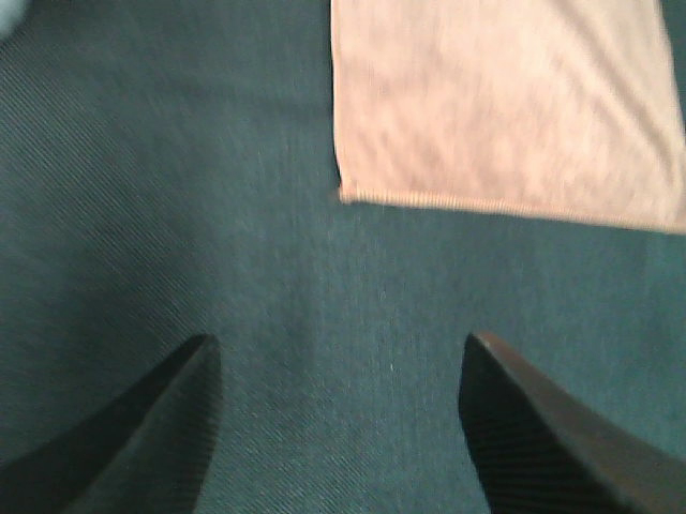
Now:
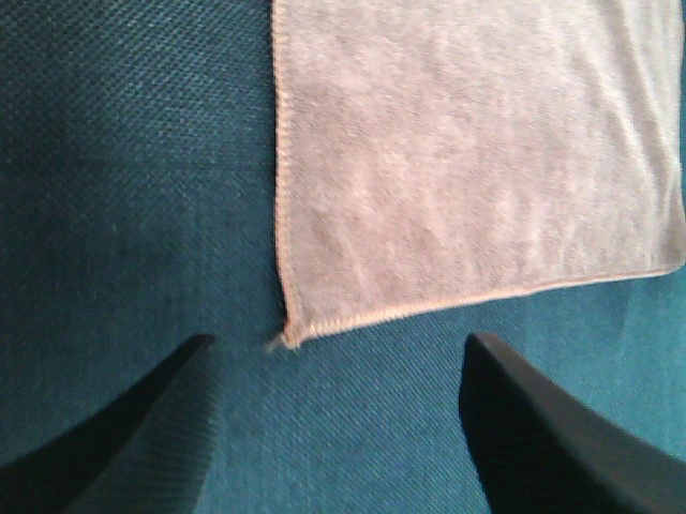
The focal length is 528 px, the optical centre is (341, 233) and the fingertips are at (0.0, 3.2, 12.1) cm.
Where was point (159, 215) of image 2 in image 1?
[261, 124]
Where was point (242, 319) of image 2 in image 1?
[315, 180]
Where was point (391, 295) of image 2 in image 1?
[414, 185]
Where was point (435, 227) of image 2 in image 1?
[445, 152]
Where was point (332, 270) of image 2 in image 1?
[371, 162]
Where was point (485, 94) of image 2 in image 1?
[479, 78]
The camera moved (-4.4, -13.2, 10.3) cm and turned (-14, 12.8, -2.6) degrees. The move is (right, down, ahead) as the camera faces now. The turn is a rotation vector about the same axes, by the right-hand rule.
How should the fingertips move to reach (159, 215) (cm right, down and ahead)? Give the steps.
Same point in image 1: (261, 124)
Lens distortion: small
Corrected for the turn = (261, 124) rotated by (14, -12.8, 2.6) degrees = (129, -41)
Parallax in y = -41 − 215 = -256 px
Pixels from centre = -41 − 233 = -274 px
Depth = (focal length × move down − pixels from centre × move ahead) ÷ parallax = (528 × (-13.2) − (-274) × 10.3) ÷ (-256) = (-6969.6 − (-2822.2)) ÷ (-256) = -4147.4 ÷ (-256) = 16.2 cm
Right of the camera = (x − centre x) × depth ÷ focal length = (159 − 341) × 16.2 ÷ 528 = -5.6 cm
Down from the camera = (y − centre y) × depth ÷ focal length = (215 − 233) × 16.2 ÷ 528 = -0.6 cm
Offset = (right, down, depth) − fingertips = (-5.6, -0.6, 16.2) − (0.0, 3.2, 12.1) = (-5.6, -3.8, 4.1) cm
Between the fingers? no
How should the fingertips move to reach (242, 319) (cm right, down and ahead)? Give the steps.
Same point in image 1: (315, 180)
Lens distortion: small
Corrected for the turn = (315, 180) rotated by (14, -12.8, 2.6) degrees = (193, 34)
Parallax in y = 34 − 319 = -285 px
Pixels from centre = 34 − 233 = -199 px
Depth = (focal length × move down − pixels from centre × move ahead) ÷ parallax = (528 × (-13.2) − (-199) × 10.3) ÷ (-285) = (-6969.6 − (-2049.7)) ÷ (-285) = -4919.9 ÷ (-285) = 17.3 cm
Right of the camera = (x − centre x) × depth ÷ focal length = (242 − 341) × 17.3 ÷ 528 = -3.2 cm
Down from the camera = (y − centre y) × depth ÷ focal length = (319 − 233) × 17.3 ÷ 528 = 2.8 cm
Offset = (right, down, depth) − fingertips = (-3.2, 2.8, 17.3) − (0.0, 3.2, 12.1) = (-3.2, -0.4, 5.2) cm
Between the fingers? no
